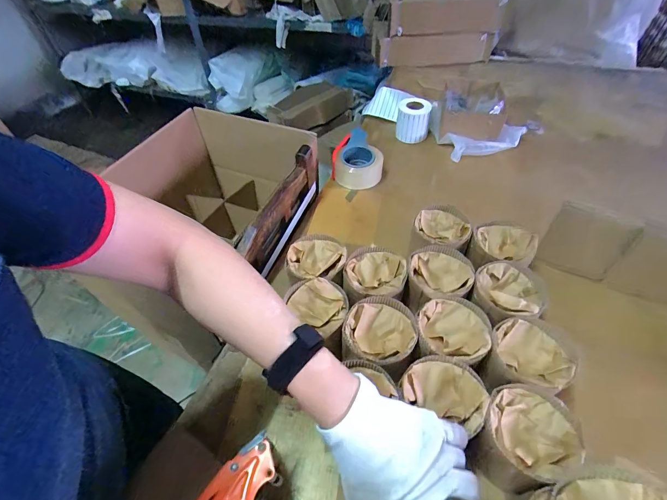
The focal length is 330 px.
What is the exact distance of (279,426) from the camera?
0.447 m

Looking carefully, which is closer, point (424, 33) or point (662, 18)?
point (424, 33)

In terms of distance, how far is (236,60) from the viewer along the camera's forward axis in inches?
71.85

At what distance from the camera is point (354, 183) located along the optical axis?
76.7 centimetres

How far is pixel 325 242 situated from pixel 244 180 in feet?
1.622

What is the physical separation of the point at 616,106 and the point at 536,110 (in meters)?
0.194

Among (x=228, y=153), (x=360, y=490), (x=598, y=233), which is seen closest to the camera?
(x=360, y=490)

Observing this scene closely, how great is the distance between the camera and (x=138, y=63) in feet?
6.792

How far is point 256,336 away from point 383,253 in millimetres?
292

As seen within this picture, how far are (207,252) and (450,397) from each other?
324mm

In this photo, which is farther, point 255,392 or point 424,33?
point 424,33

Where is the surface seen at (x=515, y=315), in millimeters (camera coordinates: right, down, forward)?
(245, 88, 447)

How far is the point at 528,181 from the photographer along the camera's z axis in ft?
2.695

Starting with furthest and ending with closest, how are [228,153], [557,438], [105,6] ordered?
[105,6]
[228,153]
[557,438]

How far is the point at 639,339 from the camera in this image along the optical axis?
1.694ft

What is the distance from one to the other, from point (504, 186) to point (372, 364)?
2.242 ft

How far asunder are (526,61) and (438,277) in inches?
39.20

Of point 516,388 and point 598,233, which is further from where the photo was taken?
point 598,233

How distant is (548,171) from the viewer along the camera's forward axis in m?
0.783

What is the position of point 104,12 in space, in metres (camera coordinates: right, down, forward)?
(-1.354, -1.406, 1.948)

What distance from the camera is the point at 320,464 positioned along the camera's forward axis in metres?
0.416

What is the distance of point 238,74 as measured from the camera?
6.025ft

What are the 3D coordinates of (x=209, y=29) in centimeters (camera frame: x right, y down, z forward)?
(-68.4, -121.7, 181.3)
